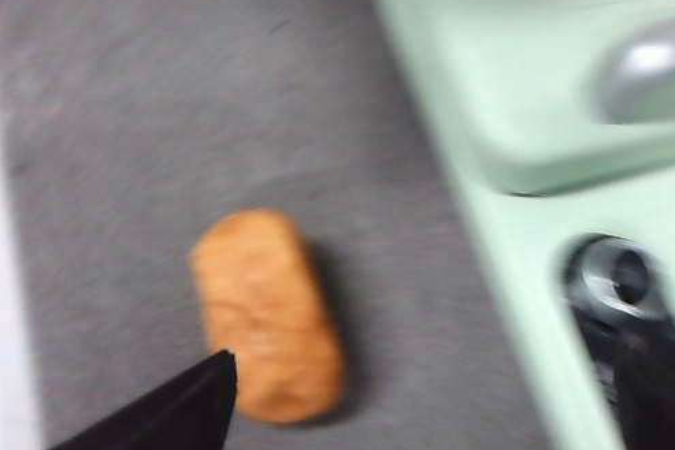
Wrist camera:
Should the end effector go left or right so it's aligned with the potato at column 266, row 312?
The answer is left.
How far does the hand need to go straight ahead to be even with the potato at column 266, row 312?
About 0.126 m.
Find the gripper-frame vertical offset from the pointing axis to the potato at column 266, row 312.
Move the gripper 0.059 m down.
